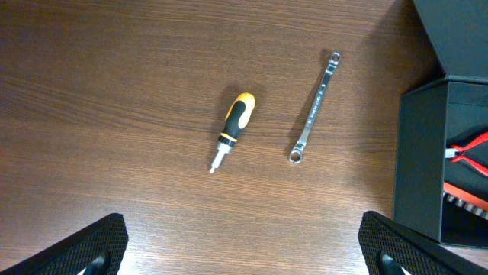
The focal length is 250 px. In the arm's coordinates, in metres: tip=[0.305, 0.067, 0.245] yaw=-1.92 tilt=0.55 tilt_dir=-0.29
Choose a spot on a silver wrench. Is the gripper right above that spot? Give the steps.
Silver wrench: at (295, 156)
Going straight down, the gripper lands at: (250, 177)
Offset right in the picture: about 0.064 m
Offset up in the picture: about 0.031 m
Picture right, in the arm's axes = (cos(yaw), sin(yaw)) = (cos(-1.92), sin(-1.92)) = (-0.342, -0.940)
Picture up, in the arm's axes = (-sin(yaw), cos(yaw)) = (0.940, -0.342)
Move = offset right * picture right + offset up * picture up = 0.064 * (-0.342, -0.940) + 0.031 * (0.940, -0.342) = (0.007, -0.071) m
Goal = tip + move = (0.305, 0.067) + (0.007, -0.071) = (0.312, -0.004) m
Length of the move = sqrt(0.007^2 + (-0.071)^2) = 0.071 m
Lined up (within 0.02 m)? 0.071 >= 0.02, so no
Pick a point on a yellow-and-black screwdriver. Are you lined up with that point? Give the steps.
Yellow-and-black screwdriver: at (241, 109)
Going straight down, the gripper lands at: (250, 177)
Offset right in the picture: about -0.012 m
Offset up in the picture: about 0.090 m
Picture right, in the arm's axes = (cos(yaw), sin(yaw)) = (cos(-1.92), sin(-1.92)) = (-0.342, -0.940)
Picture up, in the arm's axes = (-sin(yaw), cos(yaw)) = (0.940, -0.342)
Move = offset right * picture right + offset up * picture up = -0.012 * (-0.342, -0.940) + 0.090 * (0.940, -0.342) = (0.089, -0.020) m
Goal = tip + move = (0.305, 0.067) + (0.089, -0.020) = (0.394, 0.047) m
Length of the move = sqrt(0.089^2 + (-0.020)^2) = 0.091 m
Lined up (within 0.02 m)? 0.091 >= 0.02, so no
